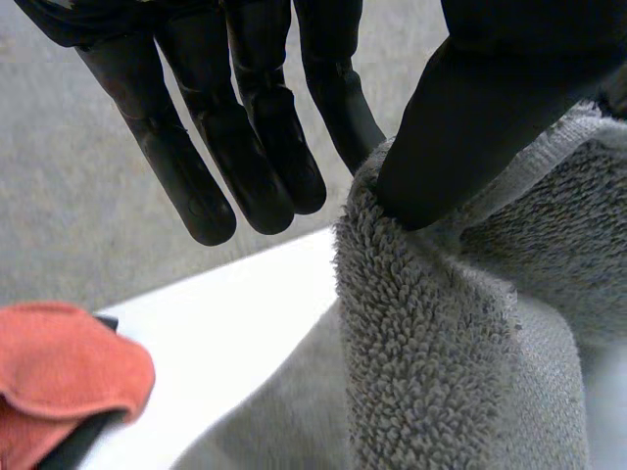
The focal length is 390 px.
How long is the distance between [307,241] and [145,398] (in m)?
0.45

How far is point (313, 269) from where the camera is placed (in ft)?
1.88

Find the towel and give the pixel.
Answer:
[441, 343]

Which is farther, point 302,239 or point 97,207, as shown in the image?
point 302,239

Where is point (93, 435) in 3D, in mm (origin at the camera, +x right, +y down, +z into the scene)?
(-176, 157, 303)

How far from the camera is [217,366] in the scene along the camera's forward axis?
37.2cm

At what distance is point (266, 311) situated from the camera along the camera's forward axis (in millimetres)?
466

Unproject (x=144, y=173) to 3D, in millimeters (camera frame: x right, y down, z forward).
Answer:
(-282, -107, 636)

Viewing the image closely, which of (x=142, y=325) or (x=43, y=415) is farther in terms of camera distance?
(x=142, y=325)

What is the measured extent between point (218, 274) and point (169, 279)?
93 mm

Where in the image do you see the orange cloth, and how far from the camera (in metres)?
(59, 372), 0.306 metres

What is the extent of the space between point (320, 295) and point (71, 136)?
455 mm

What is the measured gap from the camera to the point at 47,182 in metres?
0.58

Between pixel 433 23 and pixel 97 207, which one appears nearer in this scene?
pixel 97 207

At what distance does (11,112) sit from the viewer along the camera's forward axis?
0.55 m

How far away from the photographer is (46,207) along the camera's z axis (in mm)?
582

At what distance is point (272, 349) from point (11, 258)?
18.25 inches

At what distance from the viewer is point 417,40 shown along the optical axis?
84.0 centimetres

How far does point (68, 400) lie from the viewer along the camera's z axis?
0.962 feet
